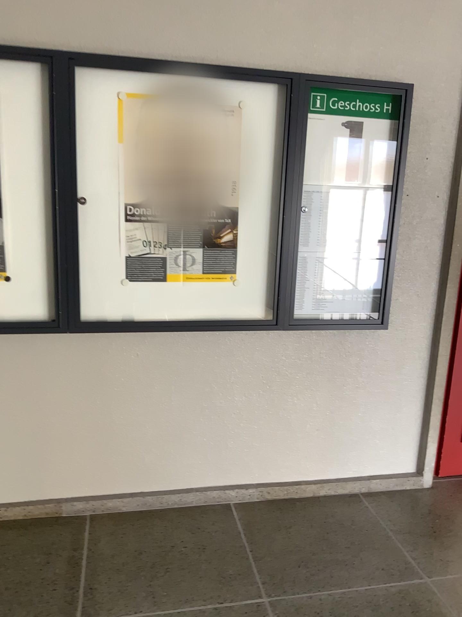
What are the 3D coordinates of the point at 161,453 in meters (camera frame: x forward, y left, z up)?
(2.47, 0.34, -0.70)

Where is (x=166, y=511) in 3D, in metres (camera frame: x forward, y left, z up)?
(2.45, 0.31, -0.97)

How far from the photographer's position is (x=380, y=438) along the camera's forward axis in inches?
106

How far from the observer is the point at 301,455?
104 inches

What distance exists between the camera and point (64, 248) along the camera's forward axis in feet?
7.04

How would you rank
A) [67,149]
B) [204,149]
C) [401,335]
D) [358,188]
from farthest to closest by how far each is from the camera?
[401,335]
[358,188]
[204,149]
[67,149]

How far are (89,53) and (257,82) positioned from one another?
27.2 inches

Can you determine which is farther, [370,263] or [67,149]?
[370,263]

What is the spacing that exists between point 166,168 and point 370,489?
1.91 m

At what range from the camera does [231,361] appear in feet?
8.04

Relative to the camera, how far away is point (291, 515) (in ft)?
8.05

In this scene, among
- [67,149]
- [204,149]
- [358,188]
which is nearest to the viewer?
[67,149]

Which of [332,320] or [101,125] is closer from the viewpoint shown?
[101,125]

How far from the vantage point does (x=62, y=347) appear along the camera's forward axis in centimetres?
228

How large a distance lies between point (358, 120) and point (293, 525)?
1874 millimetres

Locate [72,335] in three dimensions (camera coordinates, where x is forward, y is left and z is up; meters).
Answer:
(2.27, 0.71, -0.12)

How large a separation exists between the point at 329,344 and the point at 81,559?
1.45m

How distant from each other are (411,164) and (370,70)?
463mm

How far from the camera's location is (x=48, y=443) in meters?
2.34

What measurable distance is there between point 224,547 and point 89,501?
0.68 meters

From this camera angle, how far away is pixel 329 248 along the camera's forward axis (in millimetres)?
2430

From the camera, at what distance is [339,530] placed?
2.36m

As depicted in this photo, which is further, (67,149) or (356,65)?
(356,65)
